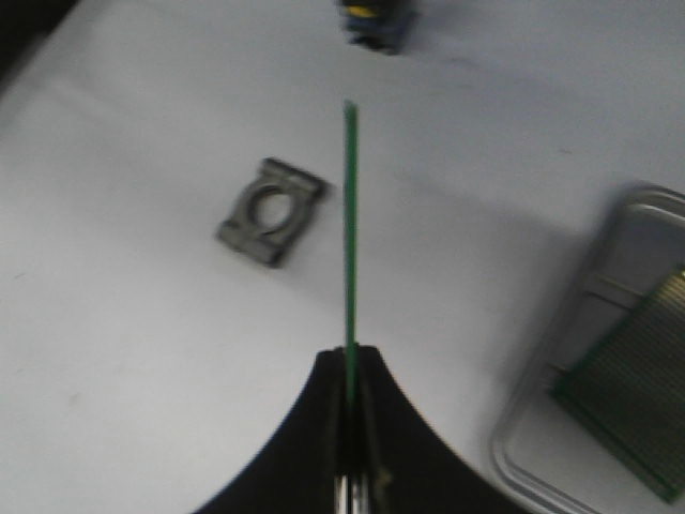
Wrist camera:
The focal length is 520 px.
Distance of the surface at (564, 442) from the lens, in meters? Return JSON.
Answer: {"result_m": 0.220}
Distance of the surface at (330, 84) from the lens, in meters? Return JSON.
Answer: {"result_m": 0.299}
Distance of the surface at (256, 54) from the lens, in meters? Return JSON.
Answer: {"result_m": 0.317}
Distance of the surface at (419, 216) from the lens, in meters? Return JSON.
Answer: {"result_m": 0.264}
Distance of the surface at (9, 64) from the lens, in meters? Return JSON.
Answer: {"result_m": 0.361}
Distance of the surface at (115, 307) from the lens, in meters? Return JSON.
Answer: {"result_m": 0.285}
